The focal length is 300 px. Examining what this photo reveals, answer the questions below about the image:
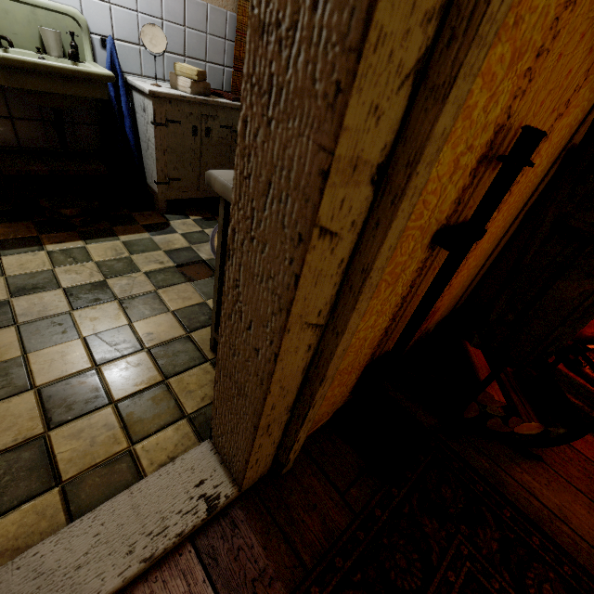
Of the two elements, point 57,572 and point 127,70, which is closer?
point 57,572

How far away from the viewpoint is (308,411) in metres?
0.86

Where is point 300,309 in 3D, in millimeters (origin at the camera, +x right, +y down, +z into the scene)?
(6, 24, 558)

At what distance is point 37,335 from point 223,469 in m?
1.07

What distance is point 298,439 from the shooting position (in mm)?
964

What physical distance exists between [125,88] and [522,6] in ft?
8.54

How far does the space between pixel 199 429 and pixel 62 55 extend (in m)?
2.47

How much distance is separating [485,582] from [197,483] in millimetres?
1025

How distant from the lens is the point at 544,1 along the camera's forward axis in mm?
516

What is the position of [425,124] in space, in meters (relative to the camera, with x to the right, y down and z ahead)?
(0.19, -0.25, 0.43)

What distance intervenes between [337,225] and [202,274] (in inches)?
67.7

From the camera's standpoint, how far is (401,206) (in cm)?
50

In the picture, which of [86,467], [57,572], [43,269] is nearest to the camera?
[57,572]

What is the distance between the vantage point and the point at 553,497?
1.30 metres

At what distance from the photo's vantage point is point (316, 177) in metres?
0.41

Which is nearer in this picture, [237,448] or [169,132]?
[237,448]

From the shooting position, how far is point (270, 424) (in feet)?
2.71

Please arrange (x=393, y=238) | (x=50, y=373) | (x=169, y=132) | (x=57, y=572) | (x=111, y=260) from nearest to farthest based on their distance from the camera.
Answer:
(x=393, y=238) < (x=57, y=572) < (x=50, y=373) < (x=111, y=260) < (x=169, y=132)

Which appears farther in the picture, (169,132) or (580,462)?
(169,132)

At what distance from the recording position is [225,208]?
106 cm

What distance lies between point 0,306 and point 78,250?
1.93 ft

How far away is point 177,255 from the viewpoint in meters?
2.11

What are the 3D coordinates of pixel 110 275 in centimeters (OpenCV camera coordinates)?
(-112, -13, 179)
